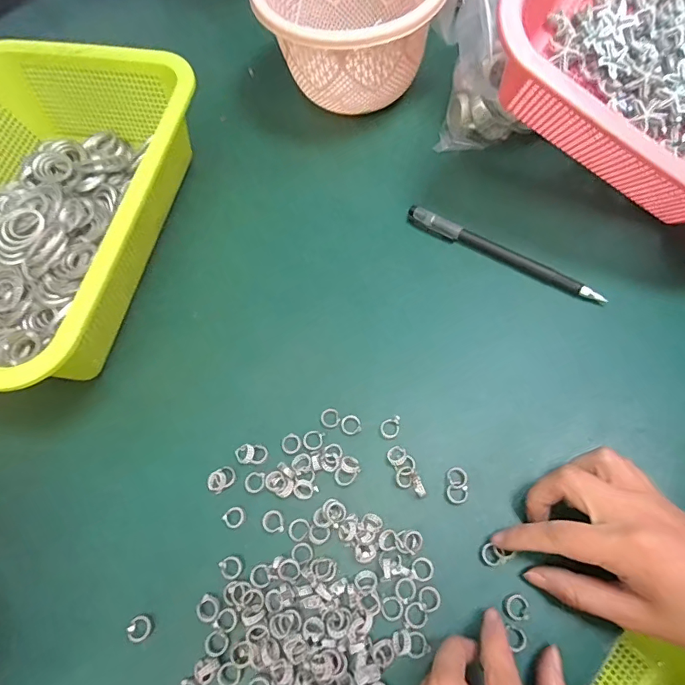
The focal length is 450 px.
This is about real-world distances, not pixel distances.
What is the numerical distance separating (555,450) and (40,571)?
32.3 cm

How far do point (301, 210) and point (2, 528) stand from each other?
0.973 ft

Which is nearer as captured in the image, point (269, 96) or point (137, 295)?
point (137, 295)

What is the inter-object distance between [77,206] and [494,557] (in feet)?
1.270

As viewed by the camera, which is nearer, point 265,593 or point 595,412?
point 265,593

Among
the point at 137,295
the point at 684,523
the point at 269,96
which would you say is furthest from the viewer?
the point at 269,96

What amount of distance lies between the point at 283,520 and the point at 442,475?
4.00 inches

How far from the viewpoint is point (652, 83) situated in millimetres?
318

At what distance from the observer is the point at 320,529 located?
26.1 cm

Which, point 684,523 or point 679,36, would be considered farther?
point 679,36

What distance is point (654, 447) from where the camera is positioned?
0.882 feet

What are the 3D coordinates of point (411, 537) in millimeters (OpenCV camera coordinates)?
(41, 114, 254)

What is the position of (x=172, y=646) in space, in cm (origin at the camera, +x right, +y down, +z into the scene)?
(-9.4, 17.1, 24.8)

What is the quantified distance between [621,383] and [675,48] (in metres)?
0.251

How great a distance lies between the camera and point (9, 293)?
0.342 m

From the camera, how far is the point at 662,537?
0.655ft

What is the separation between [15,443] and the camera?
315mm

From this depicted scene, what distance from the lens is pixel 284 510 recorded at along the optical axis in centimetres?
27.3

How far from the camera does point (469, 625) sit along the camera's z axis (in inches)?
9.25

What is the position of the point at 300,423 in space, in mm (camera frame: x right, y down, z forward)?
(-27, 54, 294)

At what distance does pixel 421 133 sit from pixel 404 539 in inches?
12.75

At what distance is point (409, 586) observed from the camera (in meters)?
0.247

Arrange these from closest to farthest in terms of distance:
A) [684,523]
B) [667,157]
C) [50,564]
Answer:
[684,523] → [667,157] → [50,564]
